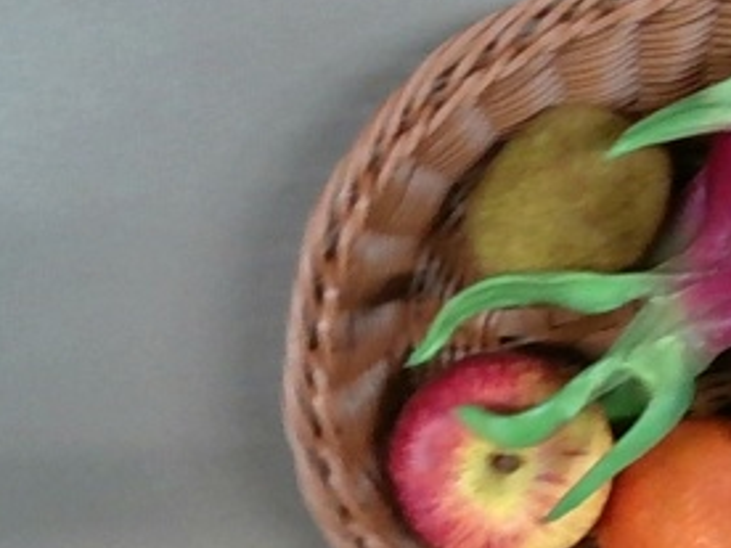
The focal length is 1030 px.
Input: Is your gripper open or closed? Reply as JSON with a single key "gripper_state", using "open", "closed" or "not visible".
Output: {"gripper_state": "not visible"}
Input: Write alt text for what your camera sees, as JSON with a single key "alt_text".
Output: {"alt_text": "A brown wicker basket of fruit on a grey surface, with a red and yellow apple, a fuzzy brownish-green fruit, part of an orange fruit and a pink fruit with green leafy tips."}
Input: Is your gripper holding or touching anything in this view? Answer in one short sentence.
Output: No gripper is visible in this view, so I can't see it holding or touching anything.
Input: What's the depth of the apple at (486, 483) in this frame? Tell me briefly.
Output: Maybe 12.4 in.
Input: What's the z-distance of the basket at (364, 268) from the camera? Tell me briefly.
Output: 12.8 in from the camera.
